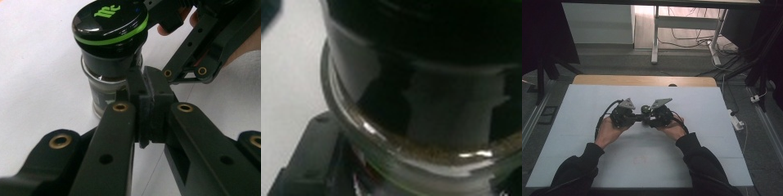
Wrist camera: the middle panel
- how much further is the spot at pixel (277,38) than the spot at pixel (398,155) from the cam
Round it. Say it as you would aloud.
- Twelve centimetres.
- Depth comparison between the spot at pixel (398,20) and the spot at pixel (305,145): which is farther?
- The spot at pixel (305,145).
- Checking: how far is the spot at pixel (398,20) from the jar @ (440,179)? Round it. Say it as you would aloud.
- Three centimetres.
- Tell me if the jar @ (440,179) is nearer to the camera than 12 centimetres.
- Yes.
